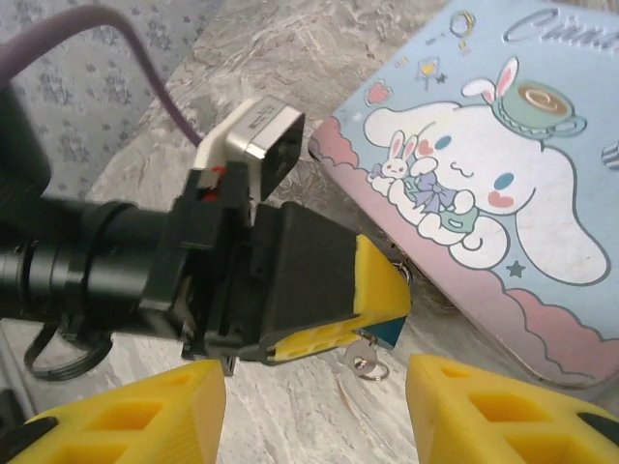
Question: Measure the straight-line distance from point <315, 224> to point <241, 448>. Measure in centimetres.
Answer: Around 16.6 centimetres

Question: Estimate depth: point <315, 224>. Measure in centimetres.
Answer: Around 15.7 centimetres

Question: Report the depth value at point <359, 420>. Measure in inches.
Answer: Around 8.1 inches

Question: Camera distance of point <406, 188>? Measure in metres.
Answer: Around 0.168 metres

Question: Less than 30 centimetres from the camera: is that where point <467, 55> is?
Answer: Yep

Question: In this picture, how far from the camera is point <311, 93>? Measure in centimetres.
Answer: Around 36.9 centimetres

